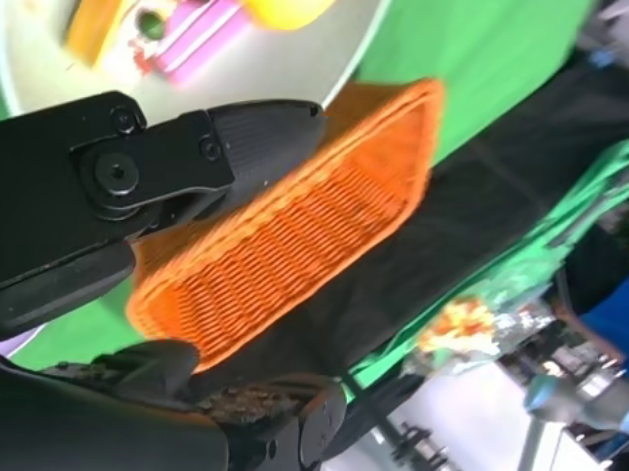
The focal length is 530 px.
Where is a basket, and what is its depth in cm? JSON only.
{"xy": [298, 243], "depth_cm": 51.7}
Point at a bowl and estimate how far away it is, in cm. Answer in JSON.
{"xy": [258, 70], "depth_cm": 33.0}
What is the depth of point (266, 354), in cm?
92.8
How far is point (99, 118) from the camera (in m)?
0.08
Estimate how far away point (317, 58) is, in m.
0.32
